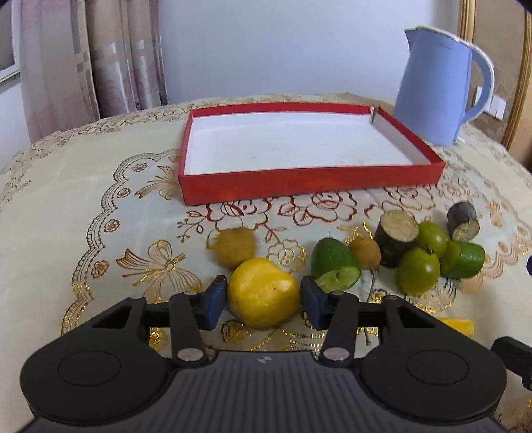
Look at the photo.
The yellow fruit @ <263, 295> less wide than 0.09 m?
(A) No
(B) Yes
B
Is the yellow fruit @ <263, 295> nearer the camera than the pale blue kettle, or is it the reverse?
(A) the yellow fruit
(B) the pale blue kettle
A
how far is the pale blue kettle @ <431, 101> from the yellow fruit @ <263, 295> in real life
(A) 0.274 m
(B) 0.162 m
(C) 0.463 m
C
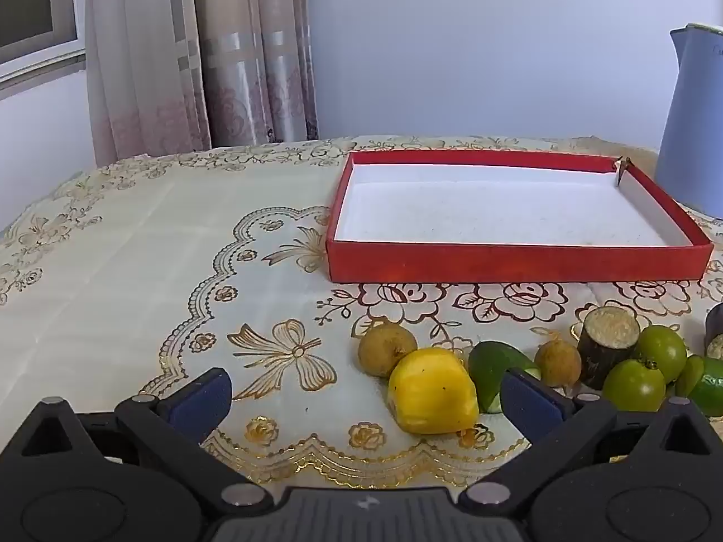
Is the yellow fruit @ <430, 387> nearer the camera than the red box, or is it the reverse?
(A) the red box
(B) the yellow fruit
B
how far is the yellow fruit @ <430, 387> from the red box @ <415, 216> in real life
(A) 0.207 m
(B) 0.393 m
A
